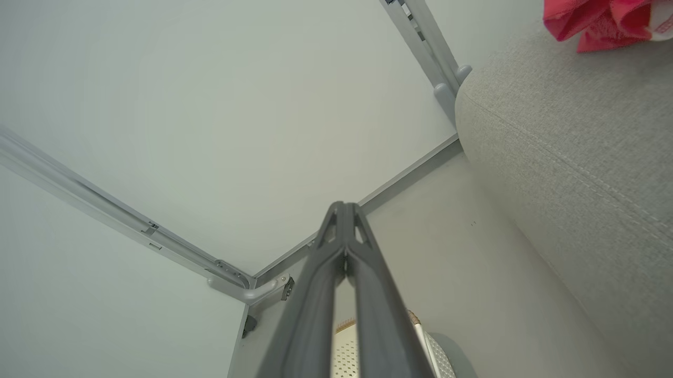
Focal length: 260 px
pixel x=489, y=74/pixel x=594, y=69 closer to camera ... pixel x=594, y=69
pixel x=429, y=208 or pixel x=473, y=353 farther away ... pixel x=429, y=208
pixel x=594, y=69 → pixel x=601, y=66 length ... 5 millimetres
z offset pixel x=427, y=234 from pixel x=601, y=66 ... 455 millimetres
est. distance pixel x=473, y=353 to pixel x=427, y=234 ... 287 millimetres
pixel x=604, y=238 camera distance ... 183 millimetres
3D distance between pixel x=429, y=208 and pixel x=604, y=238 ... 541 millimetres
